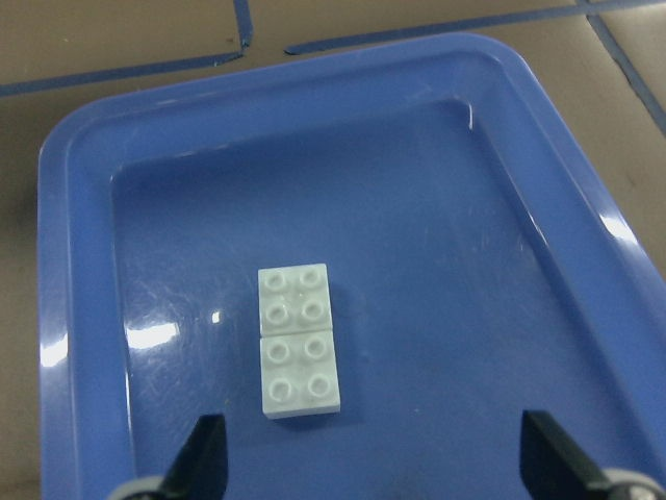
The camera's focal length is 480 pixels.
My fingers vs the block at <299, 372>: how far apart, left to right? No need to be exact. Tell me briefly.
Answer: Looks like 3 cm to the left.
Estimate the distance from the camera to the block at <299, 372>. No need to be exact. Tell me briefly.
Answer: 21 cm, roughly.
